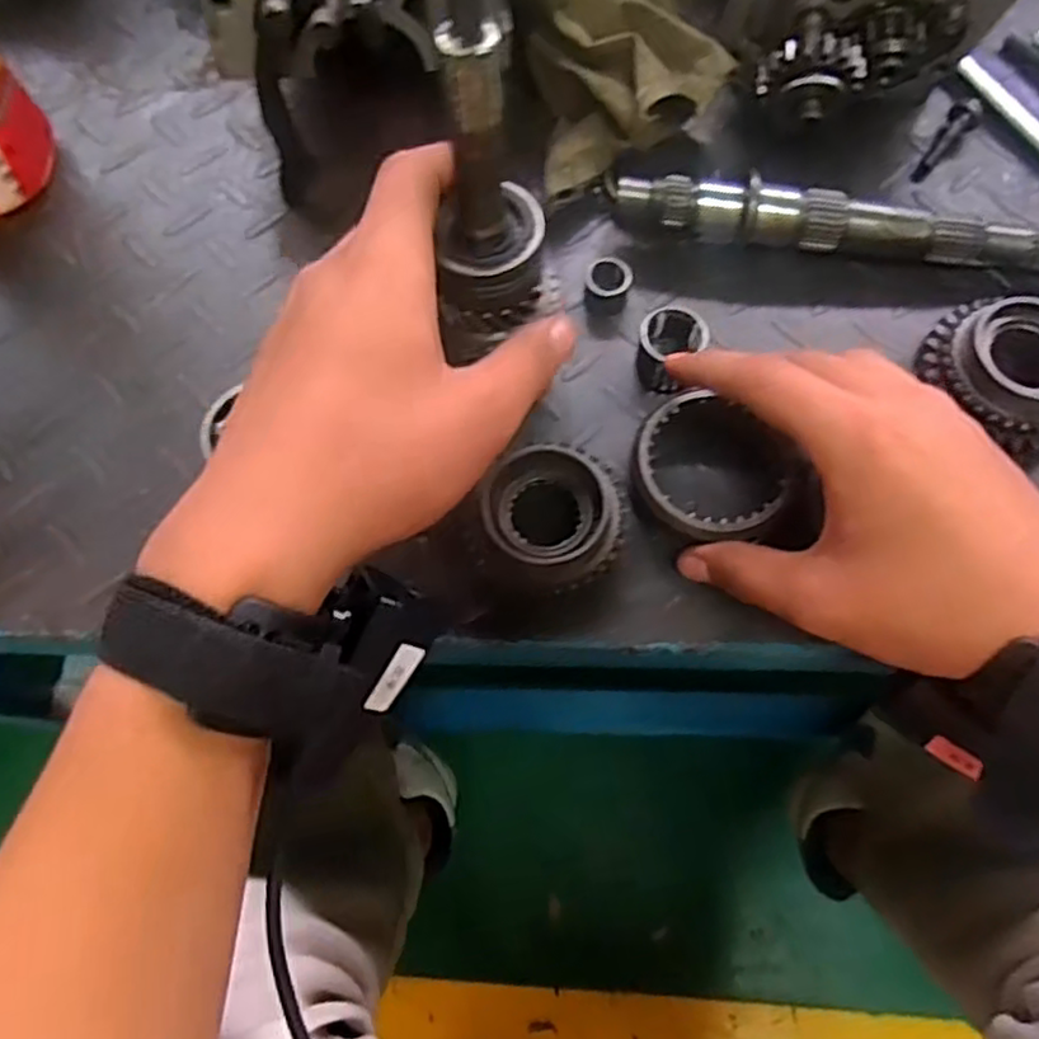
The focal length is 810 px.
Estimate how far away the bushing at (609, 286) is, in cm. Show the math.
Opposite edges: (609, 257), (609, 316)
Physical span ~ 2.8 cm
Span in pixels = 316 - 257 = 59 px
Depth = focal length * physical span / span in pixels = 810 * 2.8 / 59 = 38.4 cm
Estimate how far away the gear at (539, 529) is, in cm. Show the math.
Opposite edges: (476, 521), (623, 521)
Physical span ~ 6.1 cm
Span in pixels = 623 - 476 = 147 px
Depth = focal length * physical span / span in pixels = 810 * 6.1 / 147 = 33.6 cm
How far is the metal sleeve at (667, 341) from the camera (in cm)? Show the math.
Opposite edges: (672, 305), (672, 392)
Physical span ~ 4.0 cm
Span in pixels = 392 - 305 = 87 px
Depth = focal length * physical span / span in pixels = 810 * 4.0 / 87 = 37.2 cm
